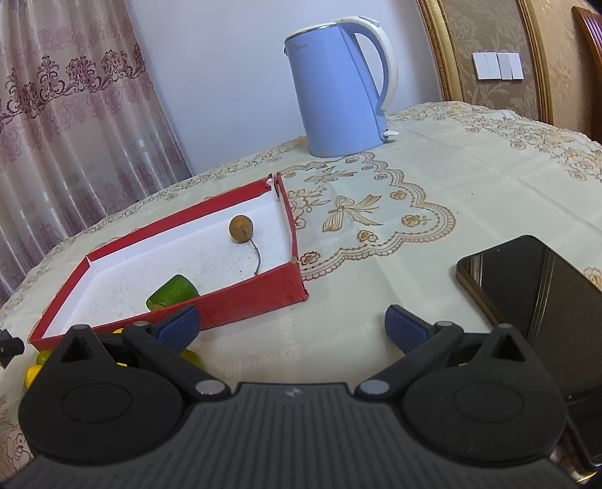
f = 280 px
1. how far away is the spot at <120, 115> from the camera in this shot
103.8 centimetres.
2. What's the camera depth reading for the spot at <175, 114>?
121.9 centimetres.
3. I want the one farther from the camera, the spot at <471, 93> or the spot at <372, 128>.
The spot at <471, 93>.
